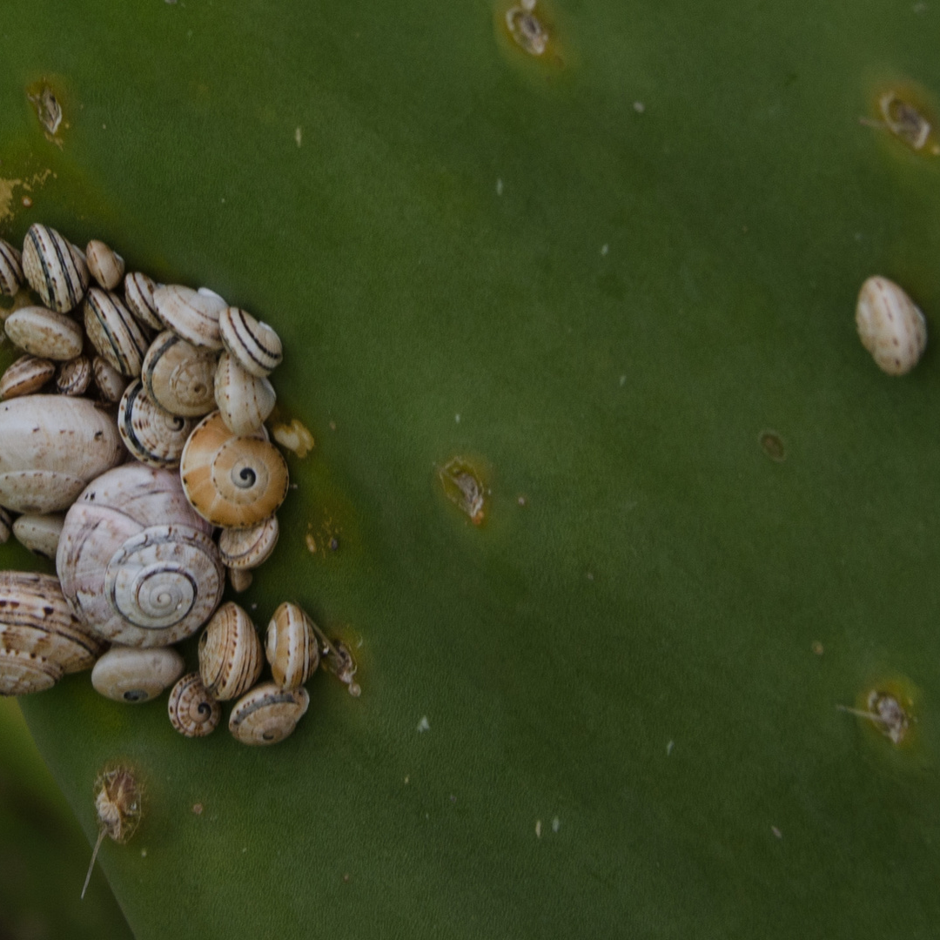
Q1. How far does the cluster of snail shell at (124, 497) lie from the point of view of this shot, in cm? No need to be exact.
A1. 14 cm

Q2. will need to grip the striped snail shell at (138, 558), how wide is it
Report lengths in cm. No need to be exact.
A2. 2 cm

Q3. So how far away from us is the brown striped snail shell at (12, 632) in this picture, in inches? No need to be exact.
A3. 6 in

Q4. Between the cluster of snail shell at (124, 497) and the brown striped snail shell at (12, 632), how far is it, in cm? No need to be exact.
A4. 2 cm

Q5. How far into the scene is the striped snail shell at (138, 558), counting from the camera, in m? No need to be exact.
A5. 0.14 m

